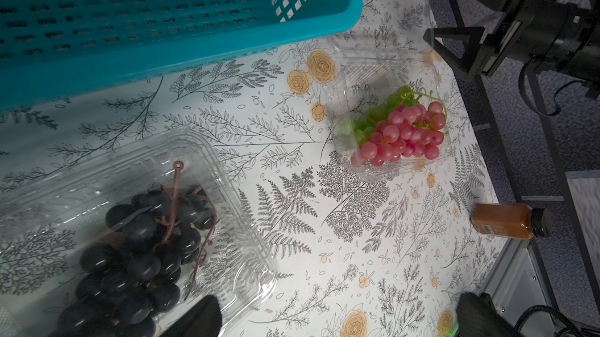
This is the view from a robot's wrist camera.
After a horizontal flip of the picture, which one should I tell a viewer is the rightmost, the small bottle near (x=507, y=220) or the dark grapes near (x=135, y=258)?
the dark grapes
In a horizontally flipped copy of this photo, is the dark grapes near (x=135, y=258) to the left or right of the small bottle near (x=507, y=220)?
right
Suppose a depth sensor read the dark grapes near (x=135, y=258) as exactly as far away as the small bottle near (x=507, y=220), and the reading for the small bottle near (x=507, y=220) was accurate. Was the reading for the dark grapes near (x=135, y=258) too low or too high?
too high
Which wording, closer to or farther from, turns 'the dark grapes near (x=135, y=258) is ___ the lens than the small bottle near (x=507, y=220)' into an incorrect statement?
farther from
